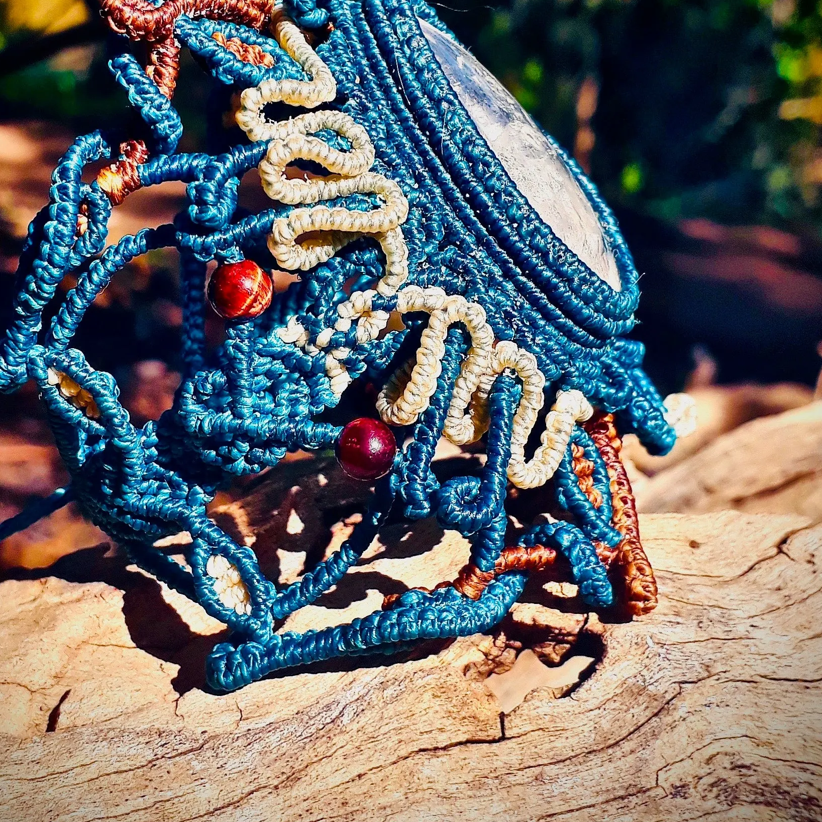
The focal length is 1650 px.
**Distance, the clear quartz stone seen at (524, 154) to the surface at (352, 87)?**
approx. 18 millimetres

**Is the surface at (736, 458) farther from the camera than the surface at (352, 87), or is it the other way around?**
the surface at (736, 458)

**what is distance between the surface at (376, 203) and the surface at (736, 458)**
approx. 82 millimetres

**What's the distance from my viewpoint to the clear quartz stone?**
approx. 155 millimetres

**How far does the surface at (56, 676) lie from the point of view of this shot?**
approx. 152 millimetres

